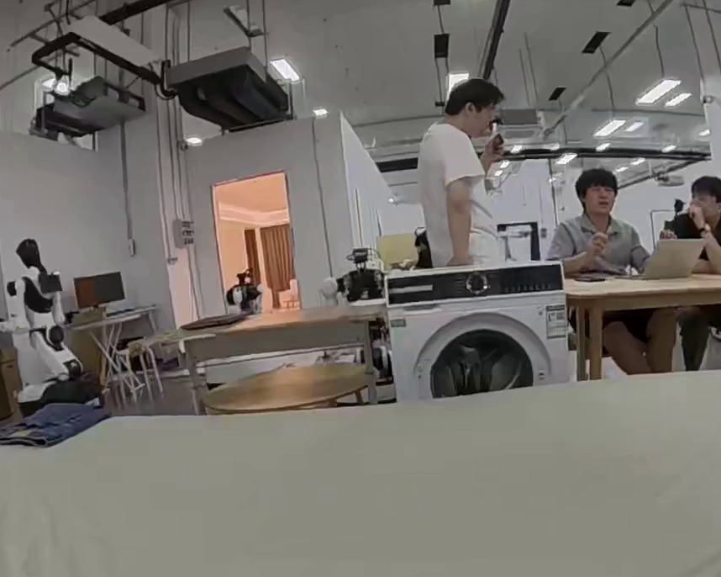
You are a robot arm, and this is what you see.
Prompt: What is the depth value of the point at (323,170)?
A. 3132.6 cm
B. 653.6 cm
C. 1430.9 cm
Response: B. 653.6 cm

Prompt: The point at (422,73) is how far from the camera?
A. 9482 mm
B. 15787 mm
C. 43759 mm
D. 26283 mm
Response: A. 9482 mm

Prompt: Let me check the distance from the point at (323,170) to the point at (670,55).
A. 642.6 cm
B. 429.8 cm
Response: A. 642.6 cm

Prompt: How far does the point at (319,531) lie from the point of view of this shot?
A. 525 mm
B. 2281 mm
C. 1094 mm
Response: A. 525 mm

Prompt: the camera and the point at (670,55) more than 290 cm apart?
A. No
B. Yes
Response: B. Yes

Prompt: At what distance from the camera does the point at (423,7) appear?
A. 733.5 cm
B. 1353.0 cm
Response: A. 733.5 cm

